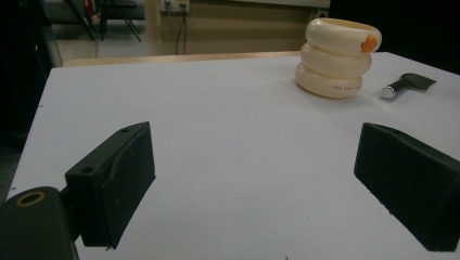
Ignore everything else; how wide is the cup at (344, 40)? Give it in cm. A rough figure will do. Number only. 10
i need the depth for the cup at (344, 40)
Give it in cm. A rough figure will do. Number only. 30
